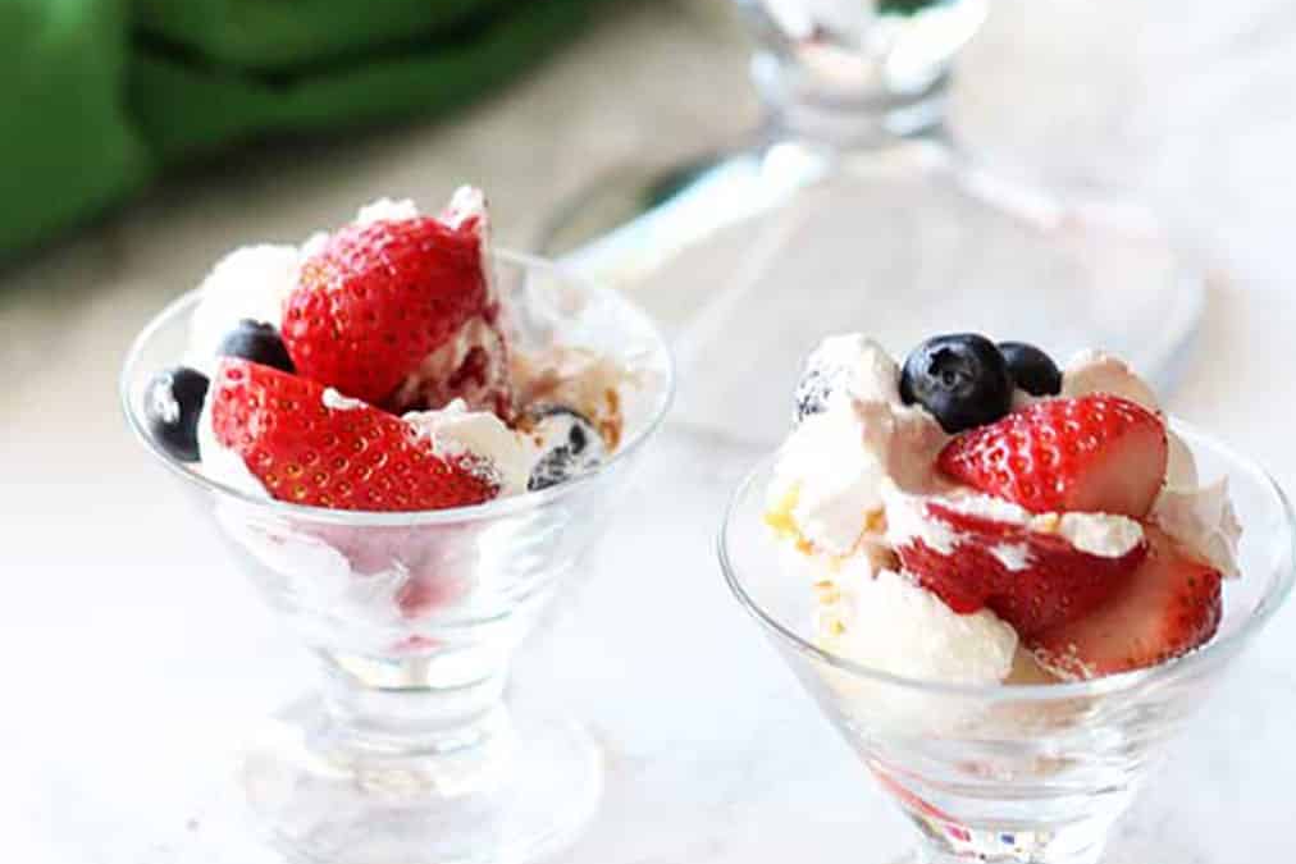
How far is the layered dessert at (395, 370) from where the picture was taken? A rough figure will do.
69 centimetres
Please identify which of the point at (893, 193) and the small dessert glass at (423, 632) is nearest the camera.
the small dessert glass at (423, 632)
Guess how far the dessert in parfait glass at (1005, 667) is from the lens. A rough figure will do.
65 centimetres
Given the point at (1123, 470) and the point at (486, 21), return the one farther from the camera.
the point at (486, 21)
